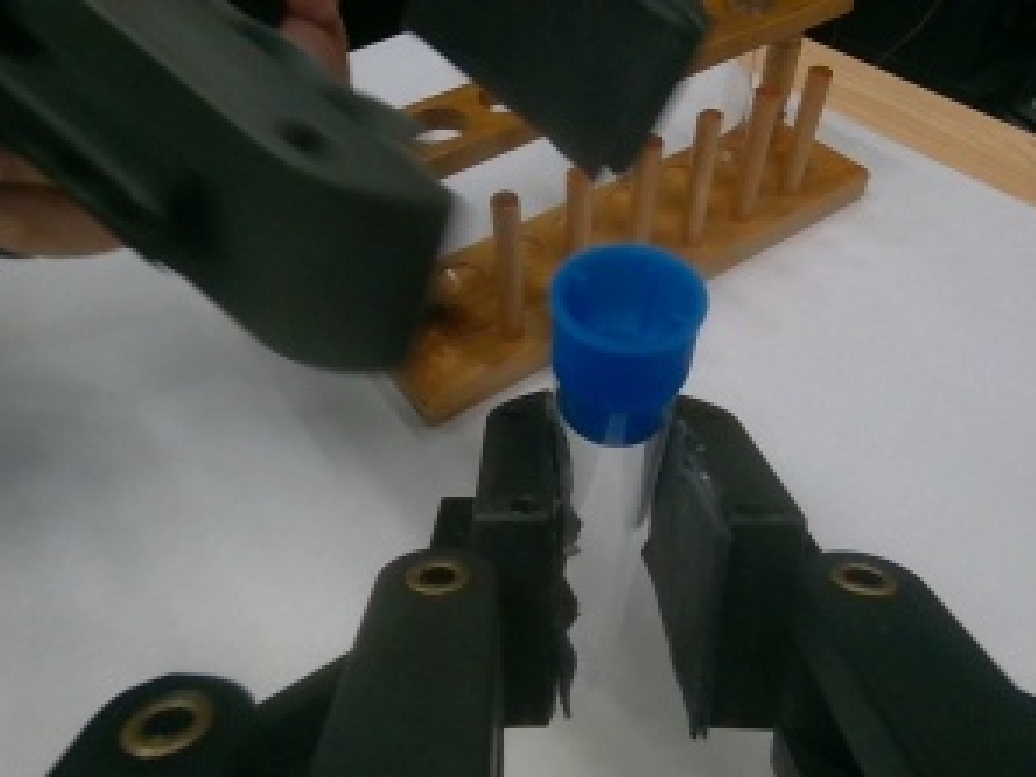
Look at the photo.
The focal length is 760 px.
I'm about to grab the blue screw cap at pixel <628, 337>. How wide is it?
1.2 cm.
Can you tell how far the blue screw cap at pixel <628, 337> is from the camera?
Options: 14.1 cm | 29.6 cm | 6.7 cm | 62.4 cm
6.7 cm
